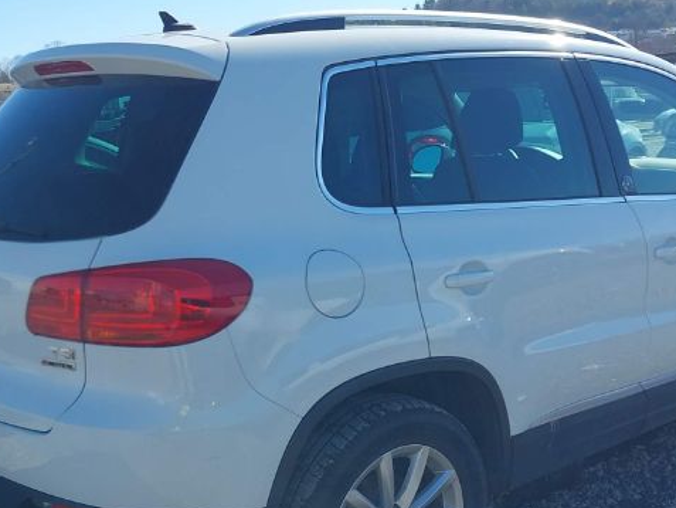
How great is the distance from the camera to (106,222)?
2.60 meters

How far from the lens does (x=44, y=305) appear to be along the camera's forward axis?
2.61 m

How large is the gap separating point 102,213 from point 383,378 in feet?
3.02

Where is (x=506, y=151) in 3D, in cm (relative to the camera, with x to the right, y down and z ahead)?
(60, -37, 345)

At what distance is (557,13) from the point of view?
134ft

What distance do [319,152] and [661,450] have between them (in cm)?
265

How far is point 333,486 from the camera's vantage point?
8.87 feet

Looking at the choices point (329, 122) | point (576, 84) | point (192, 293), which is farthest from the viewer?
point (576, 84)

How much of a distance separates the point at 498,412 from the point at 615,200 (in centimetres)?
100

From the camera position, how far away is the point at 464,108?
336 cm

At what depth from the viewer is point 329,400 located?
106 inches

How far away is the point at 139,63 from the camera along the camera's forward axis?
9.40ft

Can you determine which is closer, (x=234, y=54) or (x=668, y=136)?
(x=234, y=54)

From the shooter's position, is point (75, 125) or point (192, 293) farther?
point (75, 125)

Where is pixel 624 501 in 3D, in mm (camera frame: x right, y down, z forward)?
(1224, 1056, 4019)

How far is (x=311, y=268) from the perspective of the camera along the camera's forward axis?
265 cm

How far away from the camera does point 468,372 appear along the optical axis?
10.0 ft

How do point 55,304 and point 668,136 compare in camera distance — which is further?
point 668,136

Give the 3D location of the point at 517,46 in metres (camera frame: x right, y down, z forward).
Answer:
(0.67, -0.77, 3.62)

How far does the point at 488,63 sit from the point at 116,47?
1.32 meters

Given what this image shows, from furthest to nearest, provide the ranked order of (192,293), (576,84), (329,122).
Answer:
(576,84), (329,122), (192,293)

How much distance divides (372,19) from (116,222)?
4.21ft

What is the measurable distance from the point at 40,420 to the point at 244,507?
592mm
